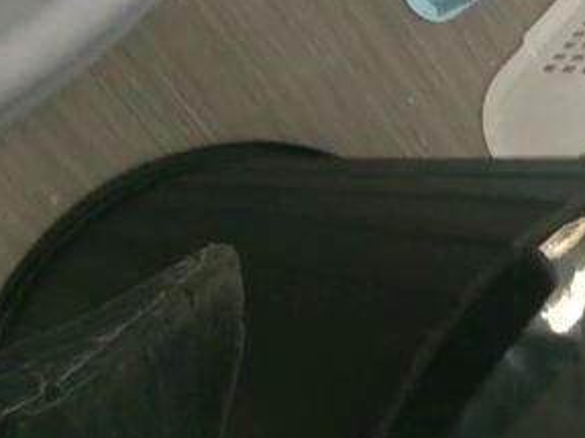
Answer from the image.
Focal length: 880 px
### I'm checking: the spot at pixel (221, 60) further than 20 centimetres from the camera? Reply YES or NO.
YES

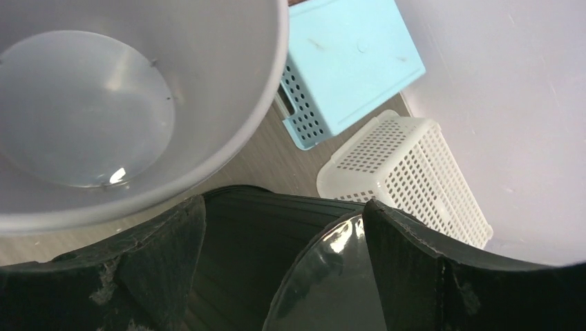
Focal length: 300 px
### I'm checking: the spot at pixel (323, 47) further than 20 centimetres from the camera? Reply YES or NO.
YES

